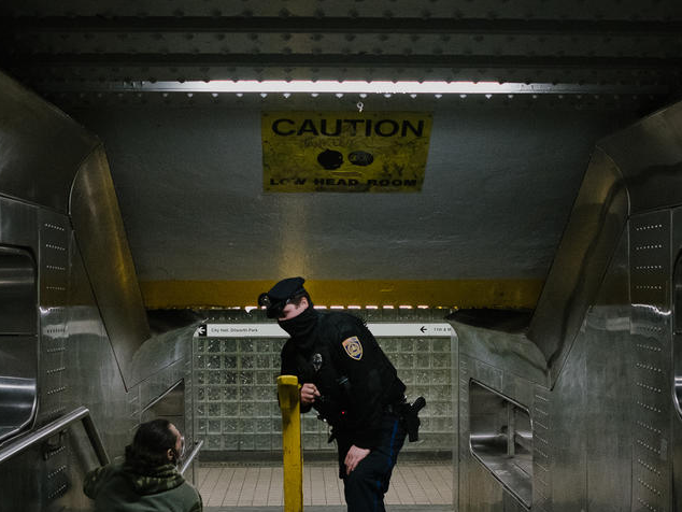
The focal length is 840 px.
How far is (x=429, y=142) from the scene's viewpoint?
4.22m

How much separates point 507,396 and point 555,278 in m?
1.30

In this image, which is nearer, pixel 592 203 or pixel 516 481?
pixel 592 203

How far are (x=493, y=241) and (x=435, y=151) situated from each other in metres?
0.91

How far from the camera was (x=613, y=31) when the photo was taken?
9.89ft

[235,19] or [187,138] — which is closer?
[235,19]

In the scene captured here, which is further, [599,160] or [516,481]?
[516,481]

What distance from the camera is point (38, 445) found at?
319cm

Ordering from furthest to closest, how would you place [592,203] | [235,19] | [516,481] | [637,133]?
[516,481]
[592,203]
[637,133]
[235,19]

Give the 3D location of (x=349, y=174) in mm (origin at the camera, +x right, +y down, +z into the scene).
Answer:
(40, -420, 4383)

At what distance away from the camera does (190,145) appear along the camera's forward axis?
4.19m

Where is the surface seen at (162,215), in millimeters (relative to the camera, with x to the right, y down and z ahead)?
(-998, -225, 4654)

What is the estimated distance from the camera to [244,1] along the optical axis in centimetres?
271

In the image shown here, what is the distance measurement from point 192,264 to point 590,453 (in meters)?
2.50

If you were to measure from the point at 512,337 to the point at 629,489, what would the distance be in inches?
74.0

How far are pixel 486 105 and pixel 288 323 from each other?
1.43 meters

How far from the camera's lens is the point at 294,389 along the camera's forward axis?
379 centimetres

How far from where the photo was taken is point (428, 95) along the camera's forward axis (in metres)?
3.84

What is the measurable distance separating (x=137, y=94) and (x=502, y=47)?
5.29 ft

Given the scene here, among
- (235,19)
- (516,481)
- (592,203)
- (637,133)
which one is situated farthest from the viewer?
(516,481)

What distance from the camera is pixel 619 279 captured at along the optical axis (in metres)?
3.97

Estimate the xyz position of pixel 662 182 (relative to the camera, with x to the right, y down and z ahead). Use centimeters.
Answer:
(132, -30, 354)

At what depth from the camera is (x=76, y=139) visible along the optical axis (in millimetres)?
3750
